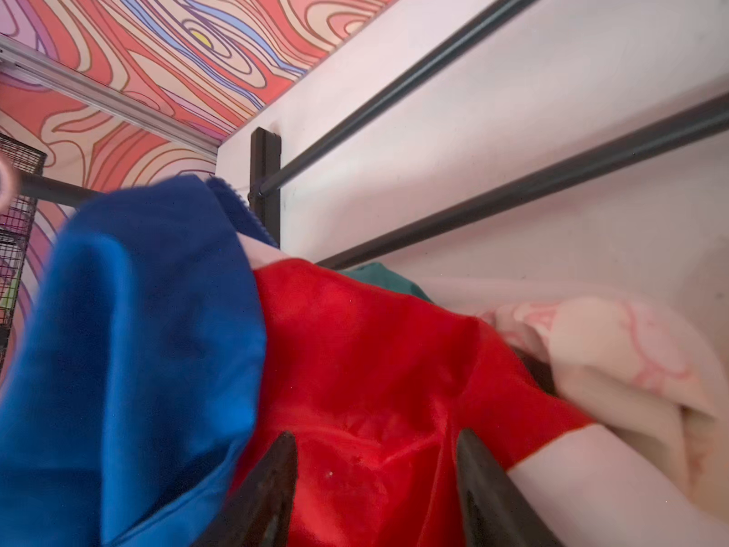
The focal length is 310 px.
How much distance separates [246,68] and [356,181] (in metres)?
0.36

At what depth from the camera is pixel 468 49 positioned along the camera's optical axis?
28.9 centimetres

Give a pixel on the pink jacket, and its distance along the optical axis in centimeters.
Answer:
(618, 350), 9.0 centimeters

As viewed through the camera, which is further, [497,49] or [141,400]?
[497,49]

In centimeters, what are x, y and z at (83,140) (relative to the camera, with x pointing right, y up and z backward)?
(-55.1, 24.4, -62.9)

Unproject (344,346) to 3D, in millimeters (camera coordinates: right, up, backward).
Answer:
(-8, -29, -132)

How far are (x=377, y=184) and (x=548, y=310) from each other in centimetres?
29.3

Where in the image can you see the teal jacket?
(377, 277)

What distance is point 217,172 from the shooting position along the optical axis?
739 mm

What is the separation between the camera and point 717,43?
0.18 metres

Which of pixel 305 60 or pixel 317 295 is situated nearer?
pixel 317 295

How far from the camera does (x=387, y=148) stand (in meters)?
0.37

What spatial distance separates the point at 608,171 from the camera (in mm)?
197

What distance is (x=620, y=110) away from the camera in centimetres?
21.5

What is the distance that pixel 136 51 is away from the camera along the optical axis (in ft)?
1.83

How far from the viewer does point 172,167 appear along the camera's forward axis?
74.0cm

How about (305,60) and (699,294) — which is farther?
(305,60)

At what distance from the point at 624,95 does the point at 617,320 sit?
0.697 ft

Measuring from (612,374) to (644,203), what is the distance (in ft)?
0.56
